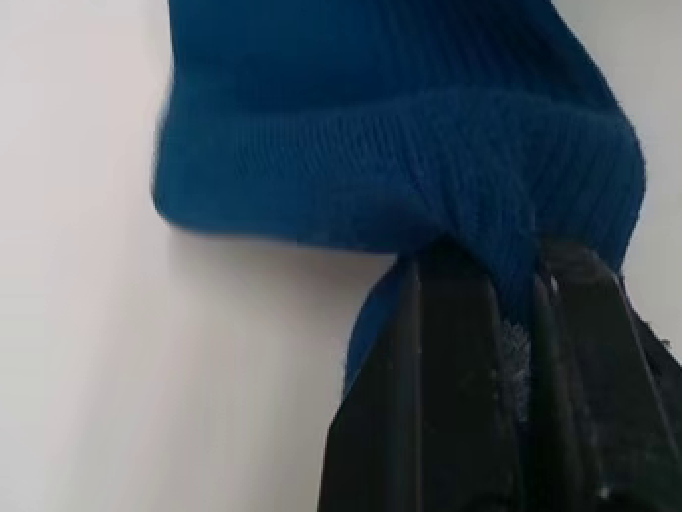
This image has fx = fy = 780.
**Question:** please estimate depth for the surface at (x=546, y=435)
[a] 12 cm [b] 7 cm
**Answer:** b

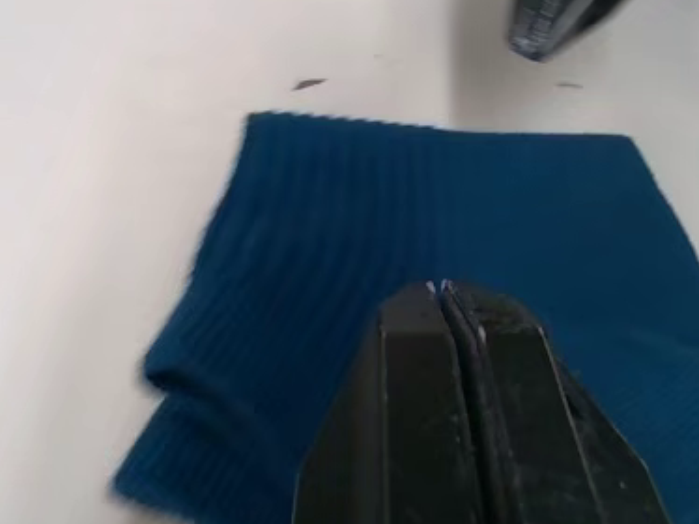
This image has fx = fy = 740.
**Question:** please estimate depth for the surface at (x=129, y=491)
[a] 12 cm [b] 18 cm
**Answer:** a

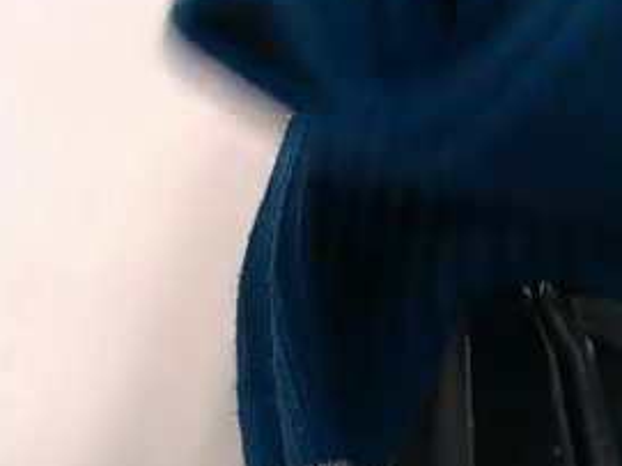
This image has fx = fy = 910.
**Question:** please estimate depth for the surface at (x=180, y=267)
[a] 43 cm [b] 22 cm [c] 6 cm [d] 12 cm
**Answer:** d

